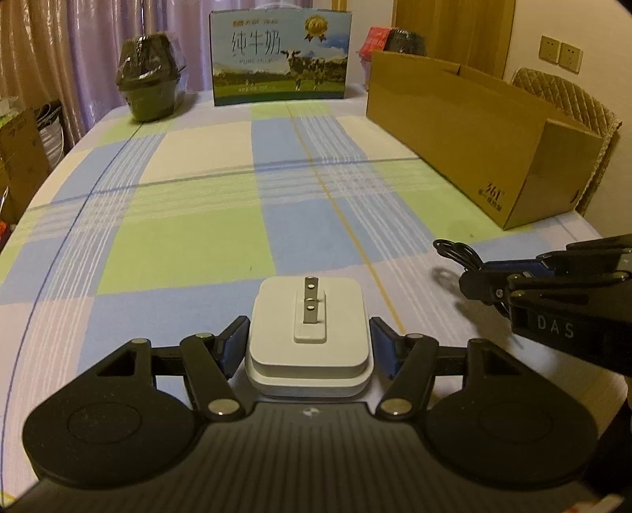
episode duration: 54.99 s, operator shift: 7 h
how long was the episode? 54.99 s
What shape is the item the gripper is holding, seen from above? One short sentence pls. It's a square with rounded corners.
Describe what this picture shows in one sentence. A black two-jaw gripper holds a white plug-in charger with metal prongs over a table with a checked cloth, with a milk carton box, a brown cardboard box and another black device marked DAS around it.
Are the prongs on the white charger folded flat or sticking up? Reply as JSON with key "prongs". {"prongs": "sticking up"}
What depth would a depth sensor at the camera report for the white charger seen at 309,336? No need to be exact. About 13 cm
